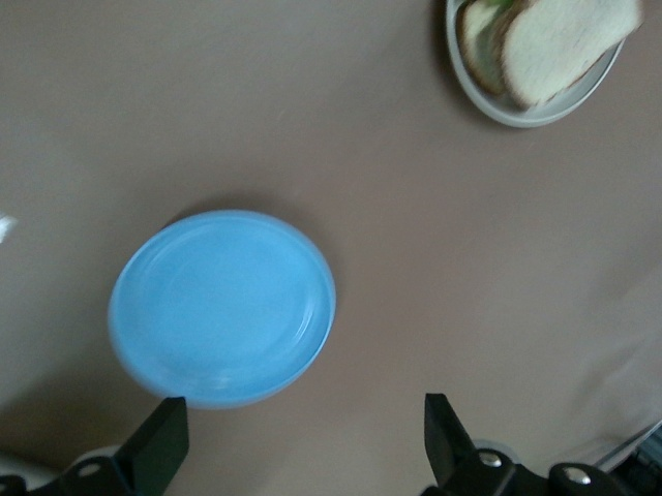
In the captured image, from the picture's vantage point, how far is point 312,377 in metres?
0.45

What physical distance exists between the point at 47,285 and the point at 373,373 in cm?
34.2

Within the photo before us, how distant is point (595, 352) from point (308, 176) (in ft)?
1.64

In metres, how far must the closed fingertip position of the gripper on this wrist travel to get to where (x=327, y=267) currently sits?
0.23

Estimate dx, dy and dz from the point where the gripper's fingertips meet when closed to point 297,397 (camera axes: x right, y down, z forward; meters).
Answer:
(-0.032, 0.103, 0.290)

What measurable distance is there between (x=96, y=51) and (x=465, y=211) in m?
0.36

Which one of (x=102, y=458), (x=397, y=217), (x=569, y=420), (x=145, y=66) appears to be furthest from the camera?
(x=569, y=420)

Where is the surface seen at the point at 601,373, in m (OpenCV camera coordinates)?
(0.402, 0.183, 0.597)

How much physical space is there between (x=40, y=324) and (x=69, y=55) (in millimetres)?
226

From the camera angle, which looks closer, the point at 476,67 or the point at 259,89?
the point at 259,89

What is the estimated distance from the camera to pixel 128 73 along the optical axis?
1.008ft

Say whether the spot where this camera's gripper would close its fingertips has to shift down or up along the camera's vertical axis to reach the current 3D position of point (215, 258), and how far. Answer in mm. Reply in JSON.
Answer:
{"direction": "up", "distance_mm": 56}

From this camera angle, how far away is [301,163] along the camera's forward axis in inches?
14.47

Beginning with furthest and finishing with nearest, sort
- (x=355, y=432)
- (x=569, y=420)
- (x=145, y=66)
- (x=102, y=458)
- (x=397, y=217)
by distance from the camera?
(x=569, y=420) > (x=355, y=432) > (x=397, y=217) > (x=145, y=66) > (x=102, y=458)

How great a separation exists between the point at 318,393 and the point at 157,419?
0.35m

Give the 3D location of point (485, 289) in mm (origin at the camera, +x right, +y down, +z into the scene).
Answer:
(181, 45, 479)

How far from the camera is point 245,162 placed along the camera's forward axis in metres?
0.35

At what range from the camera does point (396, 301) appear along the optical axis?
1.470 ft

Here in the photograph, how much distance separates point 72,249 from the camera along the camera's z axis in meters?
0.34

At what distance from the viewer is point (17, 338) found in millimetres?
348

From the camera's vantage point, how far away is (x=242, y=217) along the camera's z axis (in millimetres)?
349

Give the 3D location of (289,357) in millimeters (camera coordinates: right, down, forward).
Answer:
(-47, 109, 418)

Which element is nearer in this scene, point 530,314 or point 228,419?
point 228,419

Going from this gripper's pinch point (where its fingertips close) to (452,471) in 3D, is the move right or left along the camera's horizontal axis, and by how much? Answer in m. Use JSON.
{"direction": "right", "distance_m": 0.043}

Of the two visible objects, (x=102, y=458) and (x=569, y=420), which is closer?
(x=102, y=458)

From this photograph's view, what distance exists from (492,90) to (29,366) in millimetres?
501

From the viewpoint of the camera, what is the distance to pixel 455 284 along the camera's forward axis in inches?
18.27
